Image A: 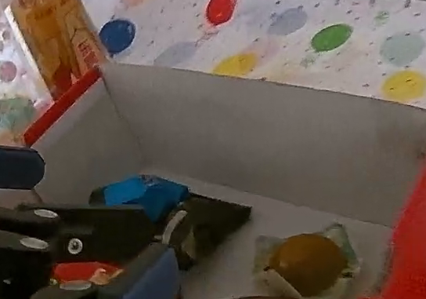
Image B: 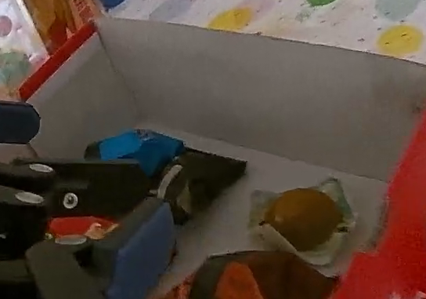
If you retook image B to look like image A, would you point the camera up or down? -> Up
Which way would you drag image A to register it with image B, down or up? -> Up
